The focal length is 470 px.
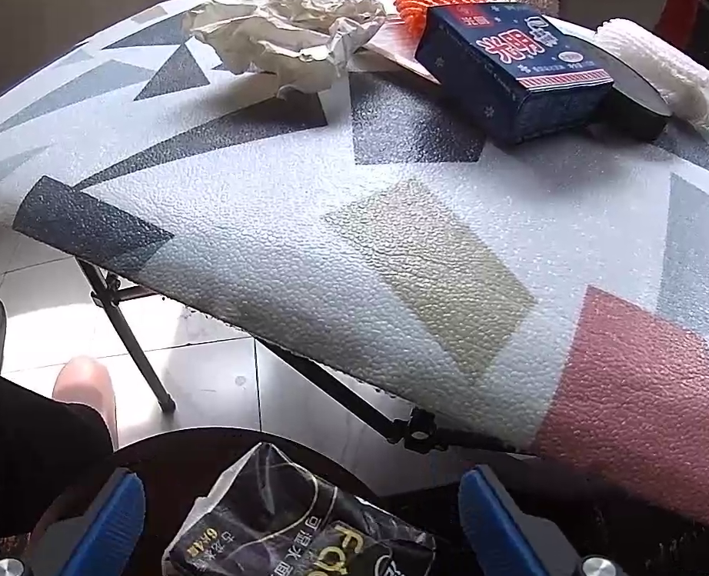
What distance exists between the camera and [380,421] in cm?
37.5

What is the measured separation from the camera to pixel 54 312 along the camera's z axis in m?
0.809

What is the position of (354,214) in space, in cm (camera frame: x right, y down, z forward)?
(0.0, -2.9, 18.8)

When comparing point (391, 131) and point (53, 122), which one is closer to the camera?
point (391, 131)

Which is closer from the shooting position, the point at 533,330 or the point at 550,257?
the point at 533,330

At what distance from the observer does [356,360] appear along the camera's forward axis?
0.500ft

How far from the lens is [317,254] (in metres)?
0.172

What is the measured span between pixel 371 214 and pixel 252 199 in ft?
0.168

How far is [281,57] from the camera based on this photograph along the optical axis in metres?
0.241

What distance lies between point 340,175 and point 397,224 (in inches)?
1.63

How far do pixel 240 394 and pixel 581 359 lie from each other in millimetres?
622

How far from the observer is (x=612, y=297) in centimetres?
16.0

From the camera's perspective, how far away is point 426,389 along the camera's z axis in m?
0.145

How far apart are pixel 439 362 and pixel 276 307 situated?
0.059m

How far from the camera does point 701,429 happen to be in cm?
12.3

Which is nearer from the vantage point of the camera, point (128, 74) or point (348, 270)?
point (348, 270)

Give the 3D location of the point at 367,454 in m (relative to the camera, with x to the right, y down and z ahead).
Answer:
(0.020, 0.231, 0.632)

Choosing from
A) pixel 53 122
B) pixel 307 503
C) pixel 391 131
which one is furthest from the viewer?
pixel 53 122

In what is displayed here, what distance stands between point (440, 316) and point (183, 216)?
114 millimetres

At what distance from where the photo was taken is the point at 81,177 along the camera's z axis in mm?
220

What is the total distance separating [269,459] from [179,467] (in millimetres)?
217

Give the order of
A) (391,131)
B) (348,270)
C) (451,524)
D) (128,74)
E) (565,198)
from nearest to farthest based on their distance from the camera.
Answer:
(348,270)
(565,198)
(391,131)
(128,74)
(451,524)

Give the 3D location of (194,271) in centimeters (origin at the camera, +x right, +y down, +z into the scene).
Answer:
(-6.1, -0.7, 17.4)
